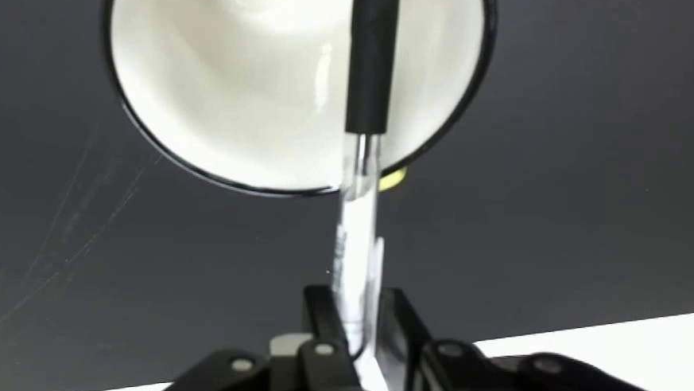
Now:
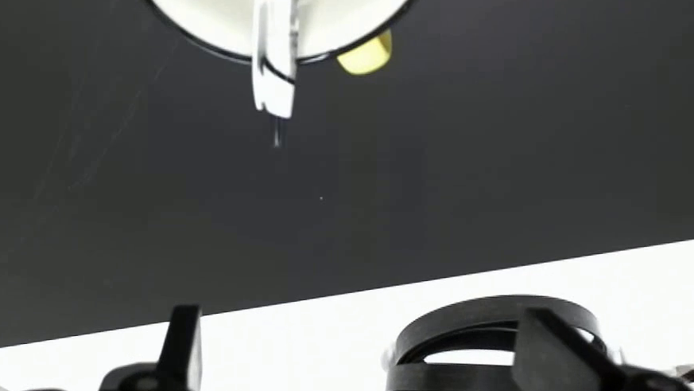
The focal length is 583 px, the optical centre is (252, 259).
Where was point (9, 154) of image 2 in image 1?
[3, 233]
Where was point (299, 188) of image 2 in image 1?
[303, 264]
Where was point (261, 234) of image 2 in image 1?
[263, 305]
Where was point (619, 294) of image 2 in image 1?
[631, 359]
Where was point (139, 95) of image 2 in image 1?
[138, 180]
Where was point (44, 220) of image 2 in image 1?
[39, 292]
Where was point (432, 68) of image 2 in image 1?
[442, 157]
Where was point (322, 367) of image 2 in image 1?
out of view
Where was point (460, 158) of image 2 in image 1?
[470, 237]
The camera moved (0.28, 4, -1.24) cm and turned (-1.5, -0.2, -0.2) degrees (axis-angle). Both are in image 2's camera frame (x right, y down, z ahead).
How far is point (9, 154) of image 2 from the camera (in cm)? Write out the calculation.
Match in image 1: (3, 233)
Lens distortion: small
Corrected for the turn = (3, 233) rotated by (1.5, 0.2, 0.2) degrees = (5, 217)
Disparity in y = 217 - 154 = 63 px
Pixels from centre = 217 - 259 = -42 px
Depth = (focal length · move down - pixels from centre · move ahead) / disparity = (583 · 4 - (-42) · (-1.24)) / 63 = (2332 - 52.08) / 63 = 2279.92 / 63 = 36.2 cm
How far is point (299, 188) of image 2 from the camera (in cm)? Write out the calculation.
Match in image 1: (303, 264)
Lens distortion: small
Corrected for the turn = (303, 264) rotated by (1.5, 0.2, 0.2) degrees = (305, 249)
Disparity in y = 249 - 188 = 61 px
Pixels from centre = 249 - 259 = -10 px
Depth = (focal length · move down - pixels from centre · move ahead) / disparity = (583 · 4 - (-10) · (-1.24)) / 61 = (2332 - 12.4) / 61 = 2319.6 / 61 = 38.0 cm
